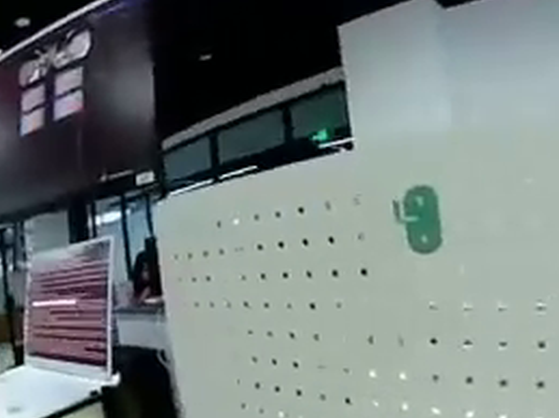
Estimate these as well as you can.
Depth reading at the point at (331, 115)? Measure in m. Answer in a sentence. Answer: As far as I can tell, the point at (331, 115) is 3.751 m from the camera.
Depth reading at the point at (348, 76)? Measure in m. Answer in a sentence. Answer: As far as I can tell, the point at (348, 76) is 3.023 m from the camera.
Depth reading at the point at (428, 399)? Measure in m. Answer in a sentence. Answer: As far as I can tell, the point at (428, 399) is 0.291 m from the camera.
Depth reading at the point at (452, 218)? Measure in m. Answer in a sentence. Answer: As far as I can tell, the point at (452, 218) is 0.283 m from the camera.
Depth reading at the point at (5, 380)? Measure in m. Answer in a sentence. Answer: As far as I can tell, the point at (5, 380) is 0.748 m from the camera.
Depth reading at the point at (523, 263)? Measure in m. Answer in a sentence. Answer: As far as I can tell, the point at (523, 263) is 0.251 m from the camera.
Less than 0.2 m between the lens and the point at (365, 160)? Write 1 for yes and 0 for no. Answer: 0
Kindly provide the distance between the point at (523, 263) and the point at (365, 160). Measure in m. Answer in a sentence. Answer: A straight line from the point at (523, 263) to the point at (365, 160) would be 0.133 m long.
